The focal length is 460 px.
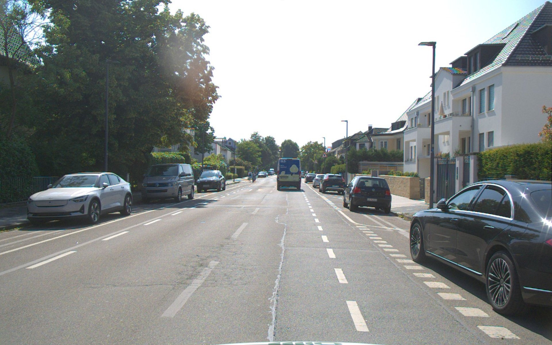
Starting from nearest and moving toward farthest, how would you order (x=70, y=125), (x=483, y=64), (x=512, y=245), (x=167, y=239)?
(x=512, y=245), (x=167, y=239), (x=70, y=125), (x=483, y=64)

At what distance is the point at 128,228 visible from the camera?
1235cm

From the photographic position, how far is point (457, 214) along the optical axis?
682 centimetres

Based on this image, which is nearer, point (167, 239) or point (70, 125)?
point (167, 239)

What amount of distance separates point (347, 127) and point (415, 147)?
24.4 ft

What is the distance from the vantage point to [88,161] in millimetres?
28558

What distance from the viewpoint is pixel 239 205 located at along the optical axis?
20.4 m

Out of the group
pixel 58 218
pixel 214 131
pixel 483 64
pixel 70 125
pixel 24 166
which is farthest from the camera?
pixel 214 131

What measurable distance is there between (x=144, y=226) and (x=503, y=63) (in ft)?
84.5

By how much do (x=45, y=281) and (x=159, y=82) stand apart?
906 inches

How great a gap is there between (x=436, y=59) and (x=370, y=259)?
10175mm

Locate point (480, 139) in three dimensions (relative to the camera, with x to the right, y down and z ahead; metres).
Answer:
(14.24, -2.05, 33.10)

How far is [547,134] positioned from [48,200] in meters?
16.9

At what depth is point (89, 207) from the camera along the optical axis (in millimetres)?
13374

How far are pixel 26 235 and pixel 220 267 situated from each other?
249 inches

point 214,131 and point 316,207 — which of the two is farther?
point 214,131

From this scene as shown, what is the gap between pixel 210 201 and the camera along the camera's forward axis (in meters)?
23.7

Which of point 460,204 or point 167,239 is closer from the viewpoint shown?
point 460,204

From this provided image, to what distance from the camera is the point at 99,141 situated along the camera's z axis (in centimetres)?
2450

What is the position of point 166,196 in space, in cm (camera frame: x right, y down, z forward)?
(-564, 128, 2298)

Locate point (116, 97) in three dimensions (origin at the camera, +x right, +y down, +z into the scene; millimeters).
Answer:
(-8558, -3617, 24280)

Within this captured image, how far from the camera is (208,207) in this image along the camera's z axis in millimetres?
19658

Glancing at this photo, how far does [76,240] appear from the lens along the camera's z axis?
33.3ft
